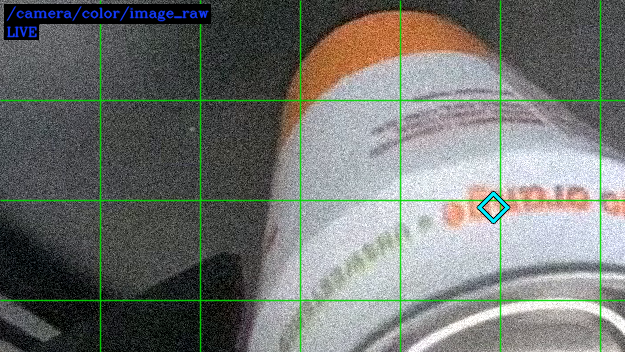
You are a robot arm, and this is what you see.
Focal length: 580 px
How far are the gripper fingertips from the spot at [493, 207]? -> 1.7 inches
